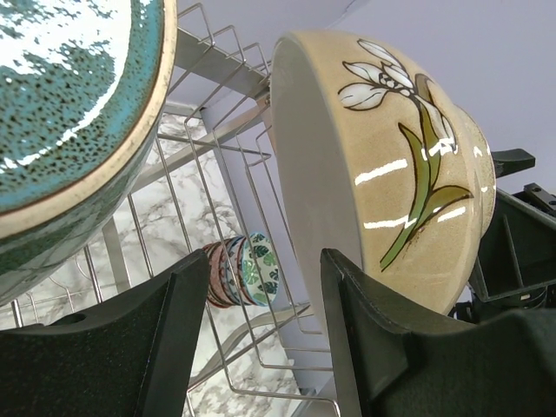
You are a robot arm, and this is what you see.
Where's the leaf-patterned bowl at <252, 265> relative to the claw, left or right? Left.
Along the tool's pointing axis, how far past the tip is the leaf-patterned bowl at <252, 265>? 20.6 centimeters.
